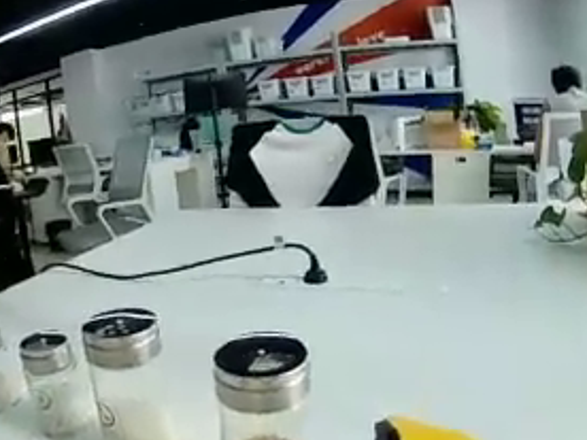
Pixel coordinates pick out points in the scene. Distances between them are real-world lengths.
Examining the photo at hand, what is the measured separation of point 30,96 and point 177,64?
2.115m

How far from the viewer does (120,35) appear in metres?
5.405

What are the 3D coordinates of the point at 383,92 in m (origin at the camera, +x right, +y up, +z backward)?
(1.059, 1.393, -4.825)

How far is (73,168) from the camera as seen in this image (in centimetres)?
358.3

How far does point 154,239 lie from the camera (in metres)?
1.007

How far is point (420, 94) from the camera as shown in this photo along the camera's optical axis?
473.5 cm

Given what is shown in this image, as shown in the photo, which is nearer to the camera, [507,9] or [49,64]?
[507,9]

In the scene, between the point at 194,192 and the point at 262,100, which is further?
the point at 262,100

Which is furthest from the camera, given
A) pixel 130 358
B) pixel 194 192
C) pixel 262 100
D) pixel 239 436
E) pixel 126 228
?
pixel 262 100

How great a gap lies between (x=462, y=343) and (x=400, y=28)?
514.6cm

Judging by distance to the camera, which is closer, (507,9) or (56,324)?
(56,324)

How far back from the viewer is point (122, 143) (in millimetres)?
2539

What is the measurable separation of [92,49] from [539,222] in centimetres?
591.4

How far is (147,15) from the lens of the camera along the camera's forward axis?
17.439 feet

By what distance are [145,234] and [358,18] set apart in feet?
15.895

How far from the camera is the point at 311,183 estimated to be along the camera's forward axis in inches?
52.98

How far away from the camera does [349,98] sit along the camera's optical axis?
499.7cm

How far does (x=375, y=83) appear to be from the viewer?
4.873 m

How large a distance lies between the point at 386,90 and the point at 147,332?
492.9 cm

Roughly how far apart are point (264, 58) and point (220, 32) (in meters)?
0.735

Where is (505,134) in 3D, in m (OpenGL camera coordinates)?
(1.573, 0.593, -2.970)

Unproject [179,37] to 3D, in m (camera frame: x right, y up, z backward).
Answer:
(-1.413, 2.457, -5.496)

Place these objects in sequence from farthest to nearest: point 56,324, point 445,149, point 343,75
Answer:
point 343,75, point 445,149, point 56,324
